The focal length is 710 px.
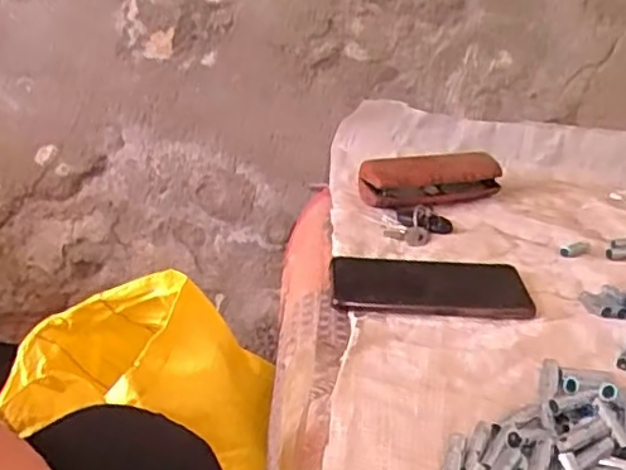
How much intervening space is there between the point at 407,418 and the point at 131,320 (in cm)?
38.1

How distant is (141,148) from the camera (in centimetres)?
84.9

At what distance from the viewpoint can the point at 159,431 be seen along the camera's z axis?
41.1cm

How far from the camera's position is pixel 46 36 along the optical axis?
0.791 meters

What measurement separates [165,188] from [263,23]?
23.8cm

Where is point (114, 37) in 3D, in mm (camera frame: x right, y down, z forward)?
(-217, -216, 786)

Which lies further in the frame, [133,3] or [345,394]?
[133,3]

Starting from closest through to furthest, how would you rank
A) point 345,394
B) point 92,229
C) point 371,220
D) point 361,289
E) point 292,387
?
point 345,394 < point 292,387 < point 361,289 < point 371,220 < point 92,229

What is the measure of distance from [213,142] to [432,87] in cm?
26.4

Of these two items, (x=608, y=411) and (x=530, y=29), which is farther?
(x=530, y=29)

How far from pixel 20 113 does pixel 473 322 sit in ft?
1.899

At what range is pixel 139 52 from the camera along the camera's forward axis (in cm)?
79.1

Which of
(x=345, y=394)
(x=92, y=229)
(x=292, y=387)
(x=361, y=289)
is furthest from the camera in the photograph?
(x=92, y=229)

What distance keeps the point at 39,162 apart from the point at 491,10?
0.553 m

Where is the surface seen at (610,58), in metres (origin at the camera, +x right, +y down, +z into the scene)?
(0.333, -0.198, 0.776)

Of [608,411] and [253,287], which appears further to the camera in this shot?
[253,287]

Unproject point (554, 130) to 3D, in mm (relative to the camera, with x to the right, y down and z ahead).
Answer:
(285, -123, 819)

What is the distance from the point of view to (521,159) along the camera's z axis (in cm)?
84.2

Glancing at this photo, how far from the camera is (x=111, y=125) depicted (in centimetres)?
83.6

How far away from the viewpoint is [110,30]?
2.565 feet

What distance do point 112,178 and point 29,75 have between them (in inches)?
5.79

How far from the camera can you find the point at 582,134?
821mm

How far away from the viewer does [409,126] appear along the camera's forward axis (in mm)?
821
